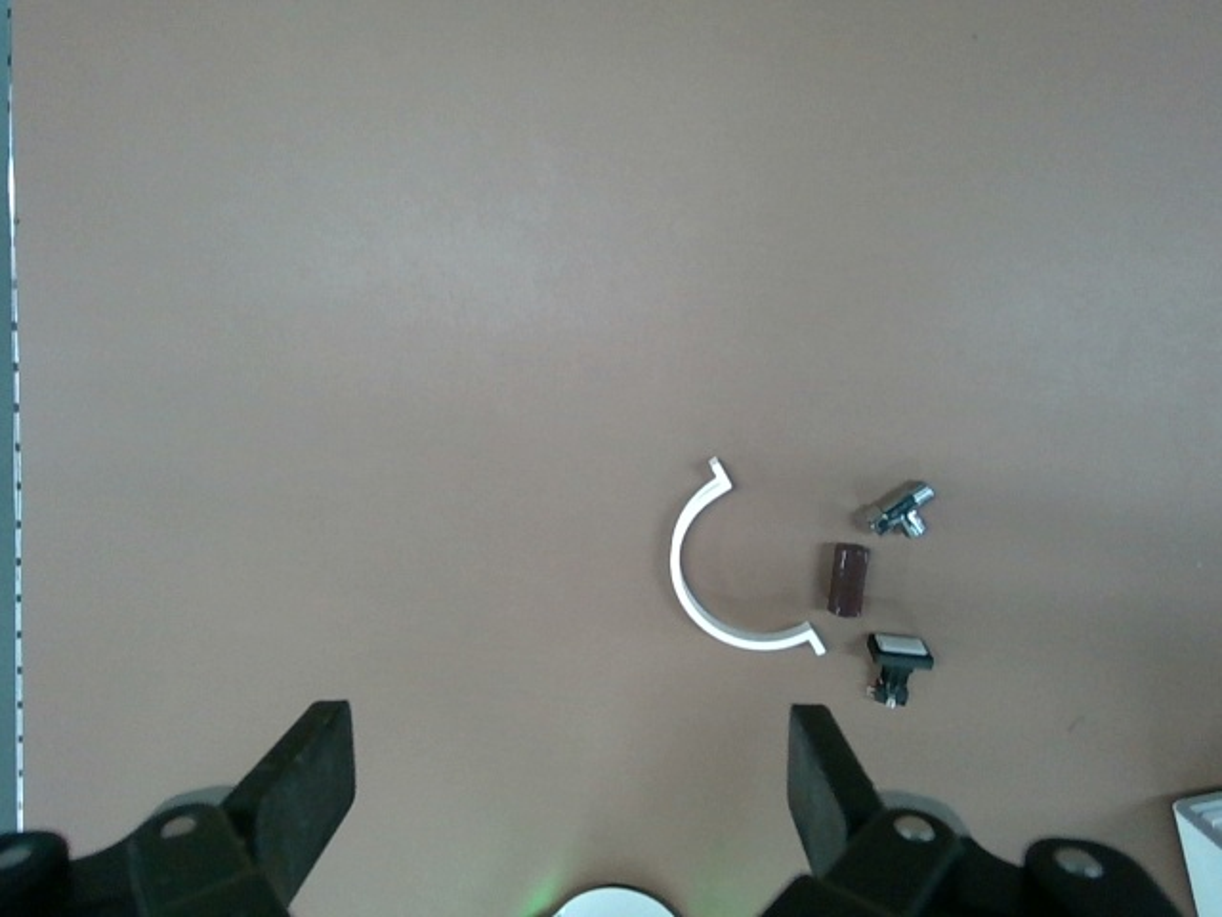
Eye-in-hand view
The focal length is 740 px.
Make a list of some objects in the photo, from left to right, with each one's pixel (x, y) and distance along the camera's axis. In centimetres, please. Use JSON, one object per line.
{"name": "white curved plastic part", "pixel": [800, 635], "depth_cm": 66.3}
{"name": "dark brown cylinder", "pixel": [848, 574], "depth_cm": 64.6}
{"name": "black plastic part", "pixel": [890, 688], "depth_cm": 66.5}

